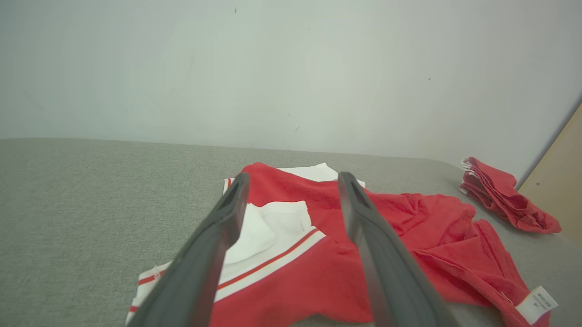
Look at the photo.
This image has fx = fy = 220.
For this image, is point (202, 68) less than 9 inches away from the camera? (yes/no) No
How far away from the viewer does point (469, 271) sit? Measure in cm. 21.3 centimeters or so.
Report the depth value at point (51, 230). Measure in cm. I'd say 19.6 centimeters.
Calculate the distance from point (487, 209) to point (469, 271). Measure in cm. Straight line: 25.9 centimeters.
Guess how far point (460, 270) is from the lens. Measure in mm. The camera is 215 millimeters from point (460, 270).
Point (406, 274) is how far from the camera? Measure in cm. Roughly 6.1 centimeters from the viewpoint.
